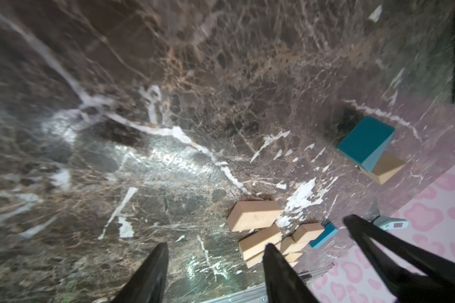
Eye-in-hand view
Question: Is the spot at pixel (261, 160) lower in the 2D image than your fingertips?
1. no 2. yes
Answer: 1

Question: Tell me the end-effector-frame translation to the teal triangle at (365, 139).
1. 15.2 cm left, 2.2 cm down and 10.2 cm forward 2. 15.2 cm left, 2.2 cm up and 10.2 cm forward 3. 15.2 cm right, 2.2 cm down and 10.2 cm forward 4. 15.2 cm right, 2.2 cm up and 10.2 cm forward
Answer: 4

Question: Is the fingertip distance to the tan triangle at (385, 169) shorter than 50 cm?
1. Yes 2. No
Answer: 1

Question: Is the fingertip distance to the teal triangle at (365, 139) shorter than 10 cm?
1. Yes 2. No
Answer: 2

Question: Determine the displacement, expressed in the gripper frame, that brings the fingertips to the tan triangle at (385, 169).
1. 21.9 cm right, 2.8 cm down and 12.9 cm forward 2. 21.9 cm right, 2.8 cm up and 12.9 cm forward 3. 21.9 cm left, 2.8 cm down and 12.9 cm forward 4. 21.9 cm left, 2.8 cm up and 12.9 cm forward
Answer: 1

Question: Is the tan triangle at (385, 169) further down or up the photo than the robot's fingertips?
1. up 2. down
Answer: 1

